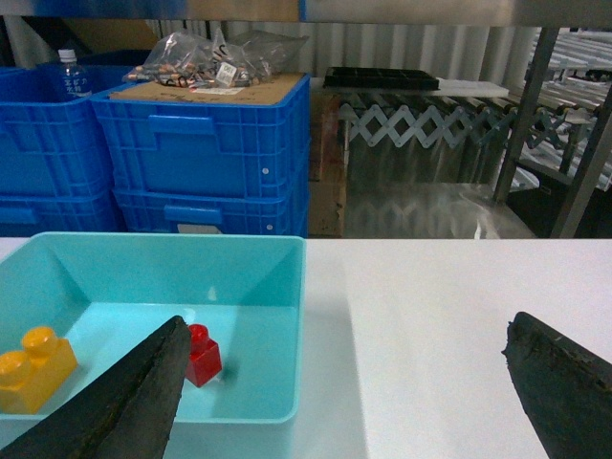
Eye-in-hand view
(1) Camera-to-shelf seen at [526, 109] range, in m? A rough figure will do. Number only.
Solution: 1.24
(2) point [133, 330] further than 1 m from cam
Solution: No.
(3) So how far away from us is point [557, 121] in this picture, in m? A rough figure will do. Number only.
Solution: 1.53
